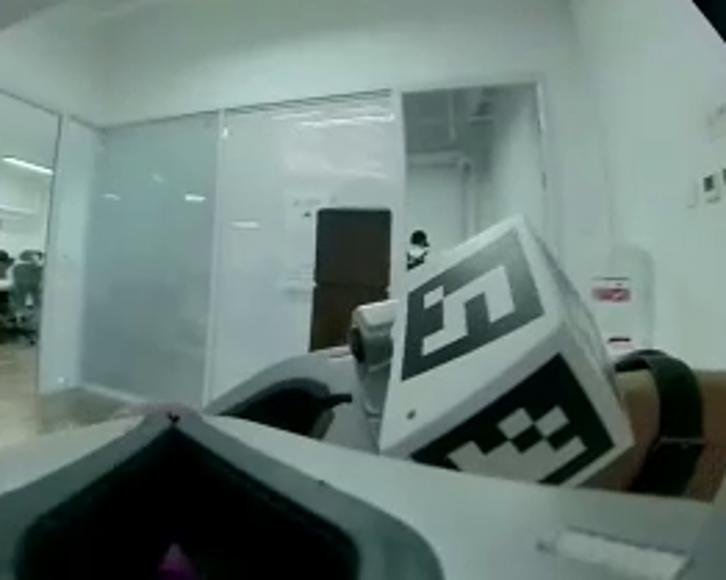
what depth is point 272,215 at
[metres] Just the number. 2.78
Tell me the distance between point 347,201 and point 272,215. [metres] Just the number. 0.51
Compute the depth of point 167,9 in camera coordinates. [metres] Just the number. 2.68
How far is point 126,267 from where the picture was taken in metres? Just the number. 2.89
